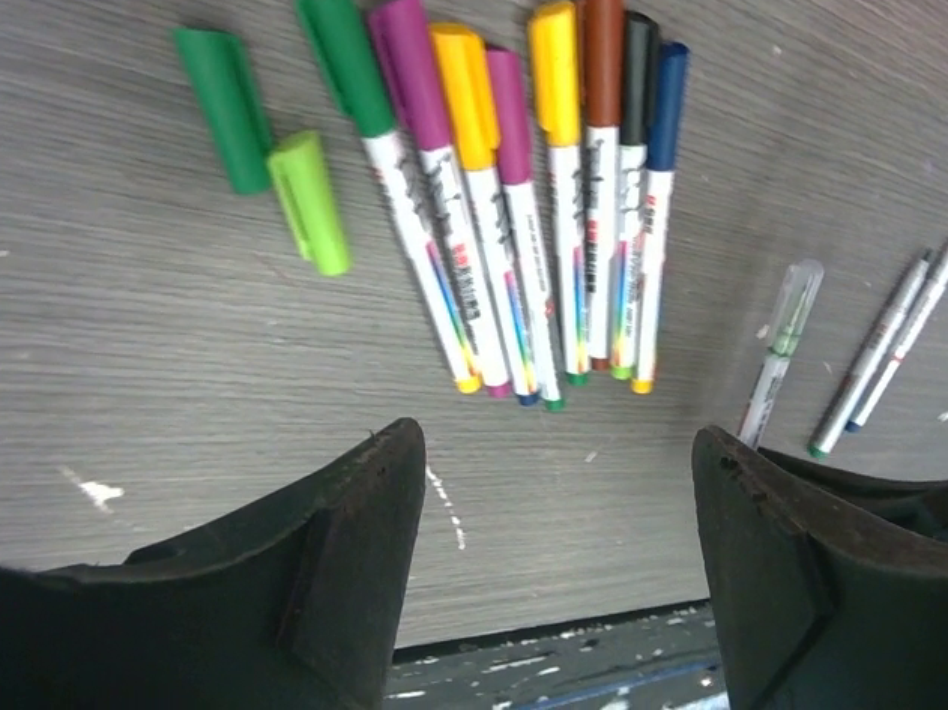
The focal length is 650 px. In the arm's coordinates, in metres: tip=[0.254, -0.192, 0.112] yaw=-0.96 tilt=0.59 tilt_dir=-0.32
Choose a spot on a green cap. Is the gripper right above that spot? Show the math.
Green cap: at (214, 56)
Where the gripper would land: (432, 289)
Error right in the picture ~ -0.048 m
Error up in the picture ~ 0.074 m
Picture right, in the arm's axes = (cos(yaw), sin(yaw)) = (cos(-0.96), sin(-0.96)) = (0.574, -0.819)
Picture up, in the arm's axes = (-sin(yaw), cos(yaw)) = (0.819, 0.574)
Move = error right * picture right + error up * picture up = -0.048 * (0.574, -0.819) + 0.074 * (0.819, 0.574) = (0.033, 0.082) m
New position = tip + move = (0.254, -0.192) + (0.033, 0.082) = (0.287, -0.110) m
Length of the move = sqrt(0.033**2 + 0.082**2) = 0.088 m
Lined up (within 0.02 m)? 0.088 >= 0.02, so no
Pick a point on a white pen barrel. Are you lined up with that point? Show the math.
White pen barrel: at (564, 155)
Where the gripper would land: (432, 289)
Error right in the picture ~ 0.048 m
Error up in the picture ~ 0.039 m
Picture right, in the arm's axes = (cos(yaw), sin(yaw)) = (cos(-0.96), sin(-0.96)) = (0.574, -0.819)
Picture up, in the arm's axes = (-sin(yaw), cos(yaw)) = (0.819, 0.574)
Move = error right * picture right + error up * picture up = 0.048 * (0.574, -0.819) + 0.039 * (0.819, 0.574) = (0.059, -0.017) m
New position = tip + move = (0.254, -0.192) + (0.059, -0.017) = (0.313, -0.209) m
Length of the move = sqrt(0.059**2 + (-0.017)**2) = 0.061 m
Lined up (within 0.02 m)? 0.061 >= 0.02, so no
